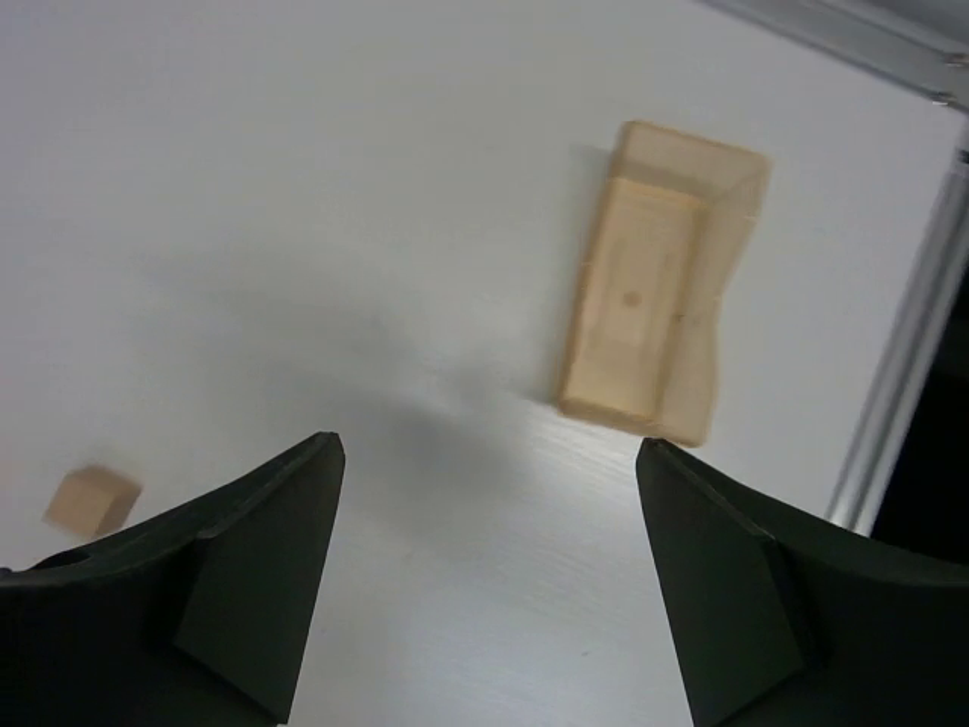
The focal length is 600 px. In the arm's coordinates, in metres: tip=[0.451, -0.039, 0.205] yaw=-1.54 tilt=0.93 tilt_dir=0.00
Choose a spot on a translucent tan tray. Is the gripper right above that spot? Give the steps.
Translucent tan tray: pixel (682, 196)
Spot straight below the gripper: (474, 432)
Gap right in the image ≈ 0.131 m
Gap up in the image ≈ 0.147 m
Image right, in the arm's axes = (cos(yaw), sin(yaw)) = (cos(-1.54), sin(-1.54)) = (0.031, -1.000)
Image up, in the arm's axes = (-sin(yaw), cos(yaw)) = (1.000, 0.031)
Move = gap right × image right + gap up × image up = 0.131 × (0.031, -1.000) + 0.147 × (1.000, 0.031) = (0.151, -0.126) m
Target = tip + move = (0.451, -0.039) + (0.151, -0.126) = (0.602, -0.165) m
Length of the move = √(0.151² + (-0.126)²) = 0.197 m
Lined up (within 0.02 m)? 0.197 ≥ 0.02, so no
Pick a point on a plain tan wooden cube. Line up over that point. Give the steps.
Plain tan wooden cube: pixel (93, 503)
Spot straight below the gripper: (474, 432)
Gap right in the image ≈ -0.217 m
Gap up in the image ≈ -0.038 m
Image right, in the arm's axes = (cos(yaw), sin(yaw)) = (cos(-1.54), sin(-1.54)) = (0.031, -1.000)
Image up, in the arm's axes = (-sin(yaw), cos(yaw)) = (1.000, 0.031)
Move = gap right × image right + gap up × image up = -0.217 × (0.031, -1.000) + (-0.038) × (1.000, 0.031) = (-0.045, 0.216) m
Target = tip + move = (0.451, -0.039) + (-0.045, 0.216) = (0.406, 0.177) m
Length of the move = √((-0.045)² + 0.216²) = 0.221 m
Lined up to begin with (within 0.02 m)? 0.221 ≥ 0.02, so no
